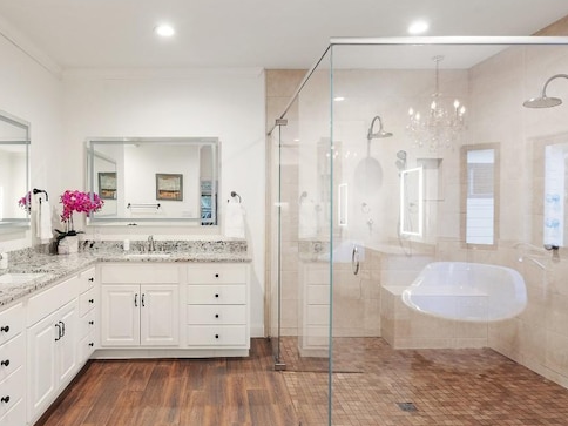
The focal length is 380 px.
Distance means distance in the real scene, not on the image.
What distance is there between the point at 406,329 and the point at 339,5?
2.00 m

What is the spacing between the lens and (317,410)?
208cm

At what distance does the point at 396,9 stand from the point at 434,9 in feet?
0.82

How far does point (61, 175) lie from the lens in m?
3.49

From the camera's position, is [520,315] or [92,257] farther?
[92,257]

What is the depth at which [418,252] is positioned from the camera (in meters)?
2.05

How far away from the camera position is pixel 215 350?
3219 millimetres

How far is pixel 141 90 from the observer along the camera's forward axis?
3575mm

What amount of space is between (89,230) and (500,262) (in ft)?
10.9

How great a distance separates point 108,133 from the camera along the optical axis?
356 cm

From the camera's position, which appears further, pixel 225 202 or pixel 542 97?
pixel 225 202

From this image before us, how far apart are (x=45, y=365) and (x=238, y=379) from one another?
1.33 m

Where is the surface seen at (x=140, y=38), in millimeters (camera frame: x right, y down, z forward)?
(-1103, -1339, 2856)

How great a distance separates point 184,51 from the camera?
313 centimetres

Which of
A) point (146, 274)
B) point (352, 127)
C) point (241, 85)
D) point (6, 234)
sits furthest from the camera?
point (241, 85)

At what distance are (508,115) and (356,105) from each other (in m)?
0.78

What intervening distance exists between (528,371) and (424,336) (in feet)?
1.71

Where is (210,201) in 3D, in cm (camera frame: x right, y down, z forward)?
(-71, -11, 364)

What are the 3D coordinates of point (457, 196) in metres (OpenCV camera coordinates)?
(0.88, -0.08, 2.03)

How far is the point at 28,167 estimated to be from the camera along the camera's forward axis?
9.40 feet

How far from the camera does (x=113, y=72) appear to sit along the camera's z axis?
3515 millimetres

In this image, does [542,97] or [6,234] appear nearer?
[542,97]

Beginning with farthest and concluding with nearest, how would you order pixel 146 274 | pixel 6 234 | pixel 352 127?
pixel 146 274 > pixel 6 234 > pixel 352 127
